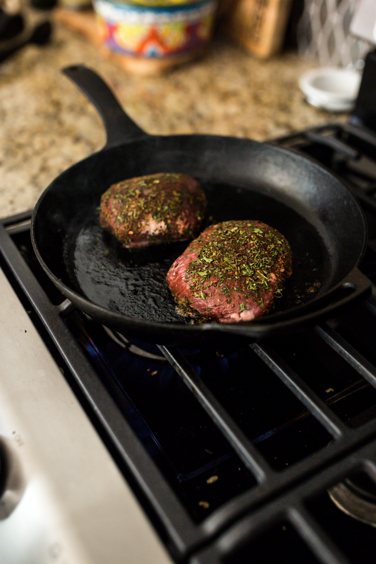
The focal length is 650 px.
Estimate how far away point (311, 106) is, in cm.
79.7
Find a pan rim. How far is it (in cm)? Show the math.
Location: (204, 325)
Edges: (37, 257), (366, 224)
Size in pixels = sqrt((366 - 37)^2 + (257 - 224)^2) = 331 px
True size ≈ 23.1 cm
Distance from the camera = focal length * true size / size in pixels = 650 * 23.1 / 331 = 45.4 cm
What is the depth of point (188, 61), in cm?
87.8
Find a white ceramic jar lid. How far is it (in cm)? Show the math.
Location: (331, 88)
Edges: (299, 85), (358, 90)
Size in pixels = sqrt((358 - 299)^2 + (90 - 85)^2) = 59 px
True size ≈ 7.4 cm
Distance from the camera = focal length * true size / size in pixels = 650 * 7.4 / 59 = 81.5 cm
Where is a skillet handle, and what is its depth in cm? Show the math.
Location: (105, 105)
Edges: (74, 65), (132, 140)
Size in pixels = sqrt((132 - 74)^2 + (140 - 65)^2) = 95 px
True size ≈ 9.2 cm
Distance from the camera = focal length * true size / size in pixels = 650 * 9.2 / 95 = 62.9 cm
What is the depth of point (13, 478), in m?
0.418
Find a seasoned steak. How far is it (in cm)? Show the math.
Location: (231, 272)
Edges: (174, 297), (288, 246)
Size in pixels = sqrt((288 - 174)^2 + (297 - 246)^2) = 125 px
True size ≈ 10.1 cm
Distance from the camera = focal length * true size / size in pixels = 650 * 10.1 / 125 = 52.5 cm
